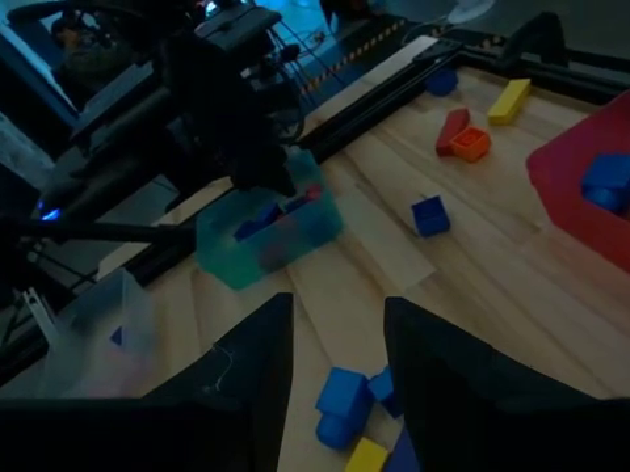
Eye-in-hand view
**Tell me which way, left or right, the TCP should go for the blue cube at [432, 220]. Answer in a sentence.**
The blue cube at [432, 220] lies to the gripper's right.

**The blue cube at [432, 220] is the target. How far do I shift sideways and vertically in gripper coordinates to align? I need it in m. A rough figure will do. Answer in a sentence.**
The alignment correction needed for the blue cube at [432, 220] in the tool frame is 0.12m to the right and 0.08m down.

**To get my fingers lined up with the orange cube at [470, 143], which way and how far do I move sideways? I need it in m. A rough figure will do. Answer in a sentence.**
The off-center distance of the orange cube at [470, 143] from the gripper centerline is 0.18m to the right.

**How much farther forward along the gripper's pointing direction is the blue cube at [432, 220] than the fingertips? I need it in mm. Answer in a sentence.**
The forward distance from the fingertips along the approach axis to the blue cube at [432, 220] is 321mm.

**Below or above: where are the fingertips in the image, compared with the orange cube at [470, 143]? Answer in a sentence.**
The fingertips appear below the orange cube at [470, 143] in the image.

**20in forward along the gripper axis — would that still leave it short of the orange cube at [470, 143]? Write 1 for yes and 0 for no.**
0

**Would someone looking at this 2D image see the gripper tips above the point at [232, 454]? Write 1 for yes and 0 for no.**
1.

